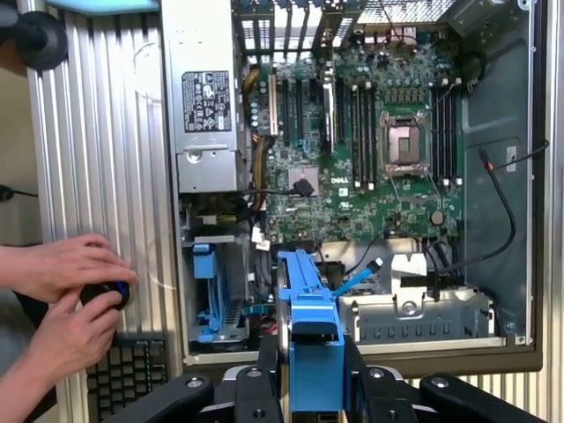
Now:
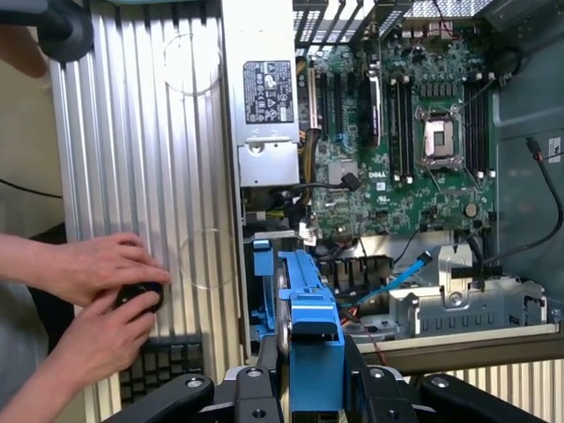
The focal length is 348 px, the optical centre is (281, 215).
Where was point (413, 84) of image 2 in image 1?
[377, 89]
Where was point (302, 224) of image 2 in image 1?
[256, 229]
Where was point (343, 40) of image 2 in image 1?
[305, 46]
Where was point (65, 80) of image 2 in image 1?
[42, 88]
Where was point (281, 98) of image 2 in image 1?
[219, 107]
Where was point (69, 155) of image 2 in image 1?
[45, 158]
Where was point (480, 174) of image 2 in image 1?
[445, 181]
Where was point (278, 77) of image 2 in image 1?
[216, 87]
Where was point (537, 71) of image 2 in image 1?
[497, 78]
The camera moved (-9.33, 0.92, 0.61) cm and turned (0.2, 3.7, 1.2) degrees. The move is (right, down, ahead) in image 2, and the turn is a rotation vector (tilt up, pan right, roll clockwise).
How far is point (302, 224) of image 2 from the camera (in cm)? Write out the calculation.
Same point in image 1: (256, 229)
Lens distortion: small
Without the rotation = (256, 229) rotated by (-0.2, -3.7, -1.2) degrees = (234, 231)
Shift in x = 234 - 302 = -68 px
Pixels from centre = 234 - 281 = -47 px
Depth = (focal length * move right - pixels from centre * move ahead) / shift = (348 * (-9.33) - (-47) * 0.61) / (-68) = (-3246.84 - (-28.67)) / (-68) = -3218.17 / (-68) = 47.3 cm
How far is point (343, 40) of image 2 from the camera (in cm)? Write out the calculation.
Same point in image 1: (305, 46)
Lens distortion: small
Without the rotation = (305, 46) rotated by (-0.2, -3.7, -1.2) degrees = (279, 48)
Shift in x = 279 - 343 = -64 px
Pixels from centre = 279 - 281 = -2 px
Depth = (focal length * move right - pixels from centre * move ahead) / shift = (348 * (-9.33) - (-2) * 0.61) / (-64) = (-3246.84 - (-1.22)) / (-64) = -3245.62 / (-64) = 50.7 cm
